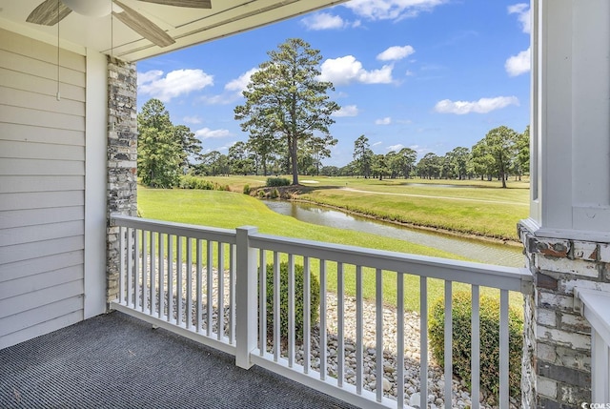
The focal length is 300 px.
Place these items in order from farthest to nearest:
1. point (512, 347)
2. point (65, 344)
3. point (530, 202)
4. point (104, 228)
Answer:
point (104, 228)
point (65, 344)
point (512, 347)
point (530, 202)

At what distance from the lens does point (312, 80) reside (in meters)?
2.66

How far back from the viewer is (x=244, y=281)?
2.23m

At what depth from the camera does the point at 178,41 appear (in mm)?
2758

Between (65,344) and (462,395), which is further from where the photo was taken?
(65,344)

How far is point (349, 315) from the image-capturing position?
9.55 ft

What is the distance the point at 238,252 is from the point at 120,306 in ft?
5.67

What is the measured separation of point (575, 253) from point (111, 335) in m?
3.32

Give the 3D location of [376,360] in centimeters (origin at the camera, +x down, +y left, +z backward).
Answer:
(92, -42, -179)

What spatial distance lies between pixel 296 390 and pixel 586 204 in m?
1.91

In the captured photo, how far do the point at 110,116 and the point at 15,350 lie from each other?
219 cm

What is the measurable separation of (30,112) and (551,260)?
372cm

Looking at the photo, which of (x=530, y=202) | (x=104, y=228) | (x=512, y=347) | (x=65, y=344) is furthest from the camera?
(x=104, y=228)

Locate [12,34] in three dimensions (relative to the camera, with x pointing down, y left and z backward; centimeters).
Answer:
(-136, 235, -244)

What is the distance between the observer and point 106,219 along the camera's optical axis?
10.2 feet

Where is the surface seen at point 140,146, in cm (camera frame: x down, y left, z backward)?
(-66, 188, -346)

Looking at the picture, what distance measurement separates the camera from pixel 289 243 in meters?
2.06

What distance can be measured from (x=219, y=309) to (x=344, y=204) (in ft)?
4.41

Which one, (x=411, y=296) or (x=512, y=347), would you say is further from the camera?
(x=411, y=296)

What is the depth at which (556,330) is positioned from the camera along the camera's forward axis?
4.14 feet

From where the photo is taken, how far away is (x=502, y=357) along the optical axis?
1475 millimetres

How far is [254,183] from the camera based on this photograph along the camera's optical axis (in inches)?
117
